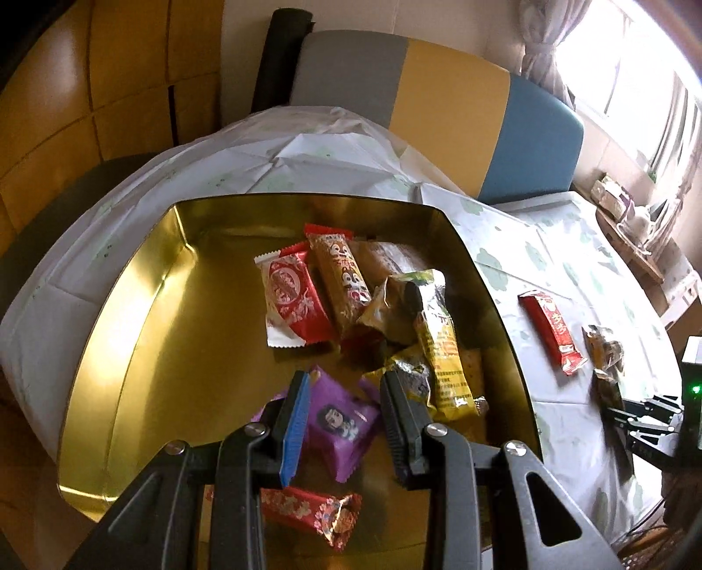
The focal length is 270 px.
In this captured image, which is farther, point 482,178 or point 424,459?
point 482,178

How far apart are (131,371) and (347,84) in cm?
97.8

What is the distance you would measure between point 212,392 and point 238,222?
168 millimetres

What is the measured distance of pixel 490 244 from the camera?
0.322 metres

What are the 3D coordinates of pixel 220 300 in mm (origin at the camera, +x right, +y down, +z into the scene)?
(-103, -4, 207)

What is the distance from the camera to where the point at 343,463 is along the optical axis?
0.124 metres

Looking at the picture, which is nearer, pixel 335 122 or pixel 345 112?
pixel 335 122

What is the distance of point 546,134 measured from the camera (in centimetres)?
61.3

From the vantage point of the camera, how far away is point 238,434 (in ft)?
0.237

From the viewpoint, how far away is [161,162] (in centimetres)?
38.8

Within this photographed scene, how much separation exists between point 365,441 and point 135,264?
211 mm

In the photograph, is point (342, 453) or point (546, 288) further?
point (546, 288)

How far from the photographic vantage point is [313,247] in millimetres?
221

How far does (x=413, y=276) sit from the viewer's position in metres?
0.174

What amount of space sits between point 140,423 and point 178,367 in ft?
0.174

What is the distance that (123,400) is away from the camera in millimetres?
140

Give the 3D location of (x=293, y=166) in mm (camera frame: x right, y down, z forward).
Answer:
(-79, -215, 373)

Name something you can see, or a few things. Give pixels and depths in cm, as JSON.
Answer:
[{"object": "red patterned sweet", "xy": [313, 511], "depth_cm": 10.7}, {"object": "orange-brown bar", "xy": [344, 281], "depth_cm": 19.3}, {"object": "red-and-white wrapper", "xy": [294, 303], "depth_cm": 19.0}, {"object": "yellow packet", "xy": [442, 347], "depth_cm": 14.4}, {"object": "purple packet", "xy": [344, 428], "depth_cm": 13.1}, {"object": "gold tin", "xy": [131, 316], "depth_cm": 16.5}]
